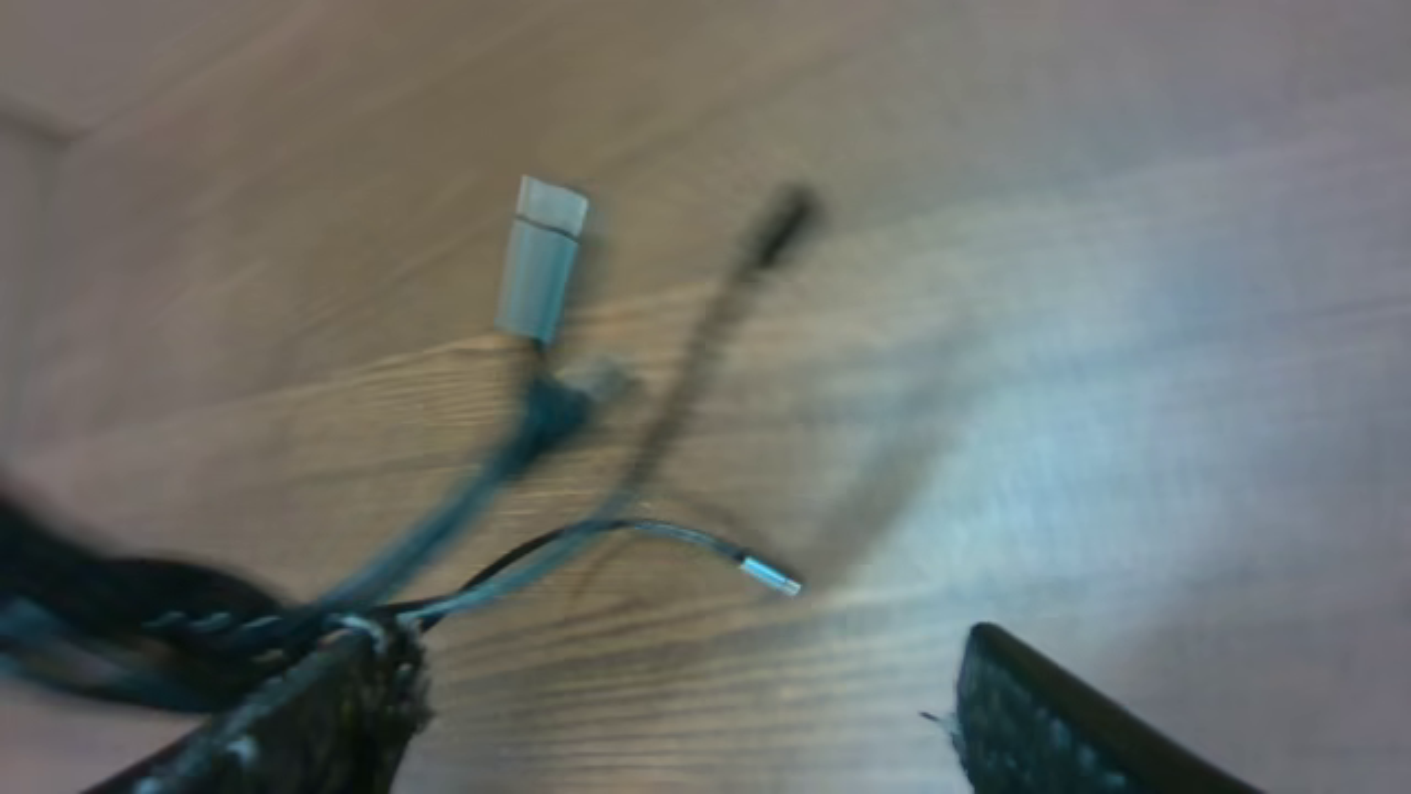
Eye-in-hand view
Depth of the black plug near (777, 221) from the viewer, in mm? 369 mm.
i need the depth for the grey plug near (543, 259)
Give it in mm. 444 mm.
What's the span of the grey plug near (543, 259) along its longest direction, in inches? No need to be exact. 4 in.
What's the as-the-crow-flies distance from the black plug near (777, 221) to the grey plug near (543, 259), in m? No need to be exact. 0.16 m.
